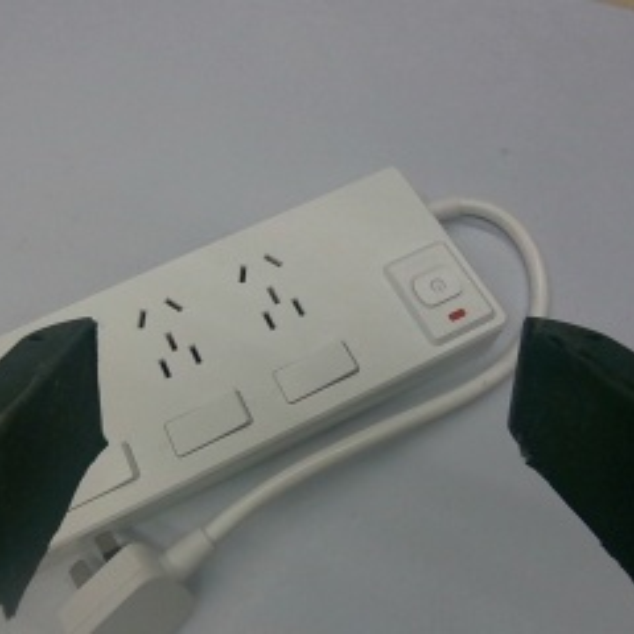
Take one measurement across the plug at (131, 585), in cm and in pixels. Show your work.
Physical size ≈ 3.4 cm
Edges: (77, 585), (183, 585)
Size in the image = 183 - 77 = 106 px
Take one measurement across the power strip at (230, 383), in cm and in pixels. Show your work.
Physical size ≈ 8.5 cm
Edges: (173, 263), (263, 454)
Size in the image = sqrt((263 - 173)^2 + (454 - 263)^2) = 211 px
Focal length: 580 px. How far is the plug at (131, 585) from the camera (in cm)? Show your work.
Depth = focal length * physical size / size in the image = 580 * 3.4 / 106 = 18.6 cm
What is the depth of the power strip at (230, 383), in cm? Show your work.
Depth = focal length * physical size / size in the image = 580 * 8.5 / 211 = 23.4 cm
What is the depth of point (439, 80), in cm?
30.1
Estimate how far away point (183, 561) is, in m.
0.191
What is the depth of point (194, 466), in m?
0.203
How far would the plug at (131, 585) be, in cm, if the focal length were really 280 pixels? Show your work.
Depth = focal length * physical size / size in the image = 280 * 3.4 / 106 = 9.0 cm
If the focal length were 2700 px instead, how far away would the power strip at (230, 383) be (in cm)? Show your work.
Depth = focal length * physical size / size in the image = 2700 * 8.5 / 211 = 108.8 cm
